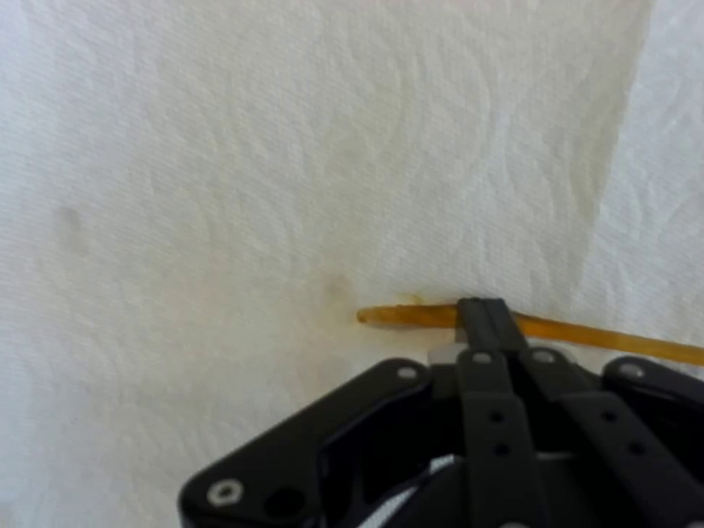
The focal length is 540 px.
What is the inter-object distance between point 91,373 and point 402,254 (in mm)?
110

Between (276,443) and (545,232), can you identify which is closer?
(276,443)

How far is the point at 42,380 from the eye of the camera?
186 mm

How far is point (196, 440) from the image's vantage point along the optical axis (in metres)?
0.185

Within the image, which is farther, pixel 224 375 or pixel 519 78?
pixel 224 375

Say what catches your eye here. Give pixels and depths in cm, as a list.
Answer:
- brown stick (620, 339): 16.1 cm
- white paper towel (171, 221): 16.8 cm

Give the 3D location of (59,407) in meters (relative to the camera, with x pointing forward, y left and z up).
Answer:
(0.187, 0.098, -0.048)

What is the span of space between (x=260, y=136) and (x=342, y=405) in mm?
86

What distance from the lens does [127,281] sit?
17.4cm

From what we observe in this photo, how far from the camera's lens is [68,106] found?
16.3 cm

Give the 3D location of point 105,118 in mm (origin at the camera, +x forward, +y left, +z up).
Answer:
(163, 72, 43)

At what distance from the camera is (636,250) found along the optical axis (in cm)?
15.5

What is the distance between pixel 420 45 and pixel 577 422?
0.106 metres

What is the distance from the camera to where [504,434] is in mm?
91

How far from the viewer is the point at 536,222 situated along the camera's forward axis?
0.513ft

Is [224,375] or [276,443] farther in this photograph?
[224,375]

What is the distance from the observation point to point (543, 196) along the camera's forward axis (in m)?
0.154

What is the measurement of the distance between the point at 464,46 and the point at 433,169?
0.034m
